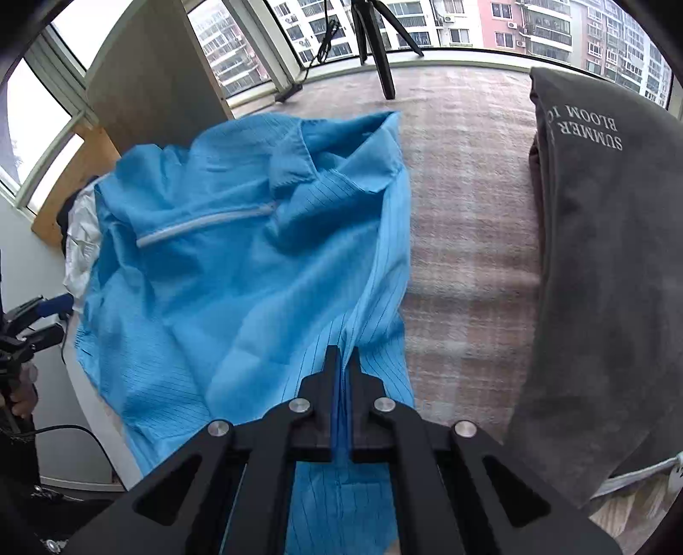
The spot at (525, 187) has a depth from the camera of 21.0 centimeters.
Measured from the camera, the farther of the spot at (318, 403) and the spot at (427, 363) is the spot at (427, 363).
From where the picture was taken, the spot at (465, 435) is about 6.0 centimeters away.
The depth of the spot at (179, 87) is 36.3 centimeters.
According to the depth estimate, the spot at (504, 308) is 17.8 centimeters from the camera.
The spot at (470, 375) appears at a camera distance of 16.9 centimeters.
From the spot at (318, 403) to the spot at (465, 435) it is 4.7 centimeters.
